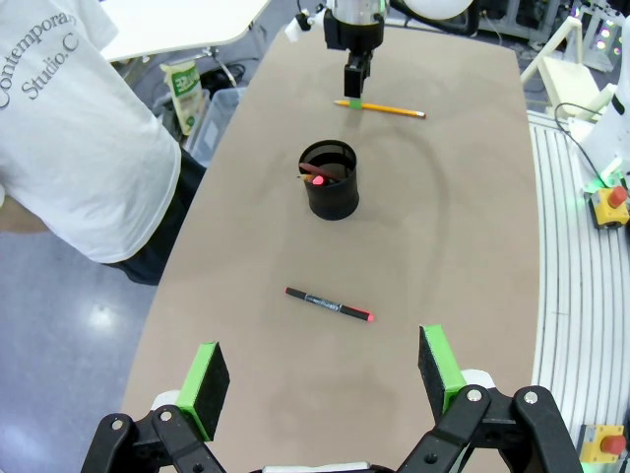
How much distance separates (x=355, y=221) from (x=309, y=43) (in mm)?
502

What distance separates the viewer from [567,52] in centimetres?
183.8

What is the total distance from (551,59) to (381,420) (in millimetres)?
1287

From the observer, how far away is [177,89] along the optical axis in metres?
1.657

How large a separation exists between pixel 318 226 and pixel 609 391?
0.667 metres

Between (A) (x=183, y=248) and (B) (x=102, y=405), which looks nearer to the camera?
(A) (x=183, y=248)

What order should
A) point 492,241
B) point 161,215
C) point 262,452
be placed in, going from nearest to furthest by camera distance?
point 262,452 < point 492,241 < point 161,215

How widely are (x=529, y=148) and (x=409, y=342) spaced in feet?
1.417

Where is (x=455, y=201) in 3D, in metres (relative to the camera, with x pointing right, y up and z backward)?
(0.228, 0.069, -0.557)

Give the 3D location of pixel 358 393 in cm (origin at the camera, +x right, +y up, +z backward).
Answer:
(5.7, -20.4, -45.7)

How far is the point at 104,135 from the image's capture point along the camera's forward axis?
56.9 cm

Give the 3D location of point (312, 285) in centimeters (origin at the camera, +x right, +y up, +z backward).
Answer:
(-0.6, -6.2, -53.1)

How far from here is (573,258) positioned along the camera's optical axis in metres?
0.615

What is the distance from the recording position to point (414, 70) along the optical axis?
0.694m

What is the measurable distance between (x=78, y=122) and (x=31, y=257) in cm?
202.8

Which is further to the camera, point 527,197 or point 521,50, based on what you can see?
point 521,50

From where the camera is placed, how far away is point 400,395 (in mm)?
448

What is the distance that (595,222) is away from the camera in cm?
63.7

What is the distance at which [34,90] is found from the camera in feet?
1.329

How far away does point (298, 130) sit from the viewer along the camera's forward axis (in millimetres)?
659

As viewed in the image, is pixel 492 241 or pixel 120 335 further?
pixel 120 335

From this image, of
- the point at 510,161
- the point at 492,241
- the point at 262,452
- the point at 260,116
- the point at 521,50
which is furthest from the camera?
the point at 521,50

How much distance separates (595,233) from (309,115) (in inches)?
26.61
